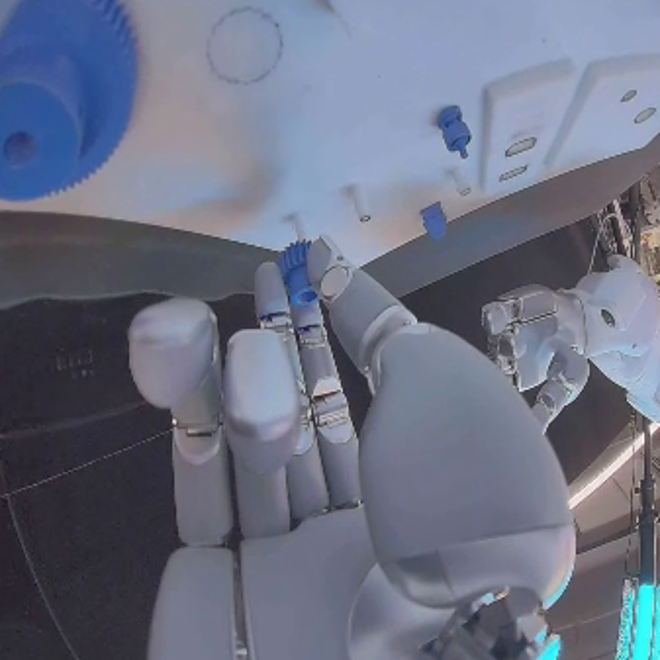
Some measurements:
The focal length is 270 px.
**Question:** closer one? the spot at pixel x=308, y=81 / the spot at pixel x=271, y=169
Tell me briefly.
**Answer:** Closer: the spot at pixel x=308, y=81

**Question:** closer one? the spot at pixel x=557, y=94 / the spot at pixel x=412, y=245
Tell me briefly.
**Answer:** Closer: the spot at pixel x=557, y=94

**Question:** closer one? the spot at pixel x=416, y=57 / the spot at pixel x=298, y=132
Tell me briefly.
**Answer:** Closer: the spot at pixel x=416, y=57

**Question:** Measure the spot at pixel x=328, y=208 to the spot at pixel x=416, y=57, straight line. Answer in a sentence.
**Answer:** The distance is about 103 mm.

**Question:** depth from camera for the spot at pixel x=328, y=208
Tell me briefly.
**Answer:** Approximately 176 mm.

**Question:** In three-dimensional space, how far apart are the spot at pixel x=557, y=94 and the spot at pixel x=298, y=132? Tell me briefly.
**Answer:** Estimated: 140 mm.

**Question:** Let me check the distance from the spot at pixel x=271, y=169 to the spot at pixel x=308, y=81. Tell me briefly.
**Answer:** About 45 mm, straight-line.

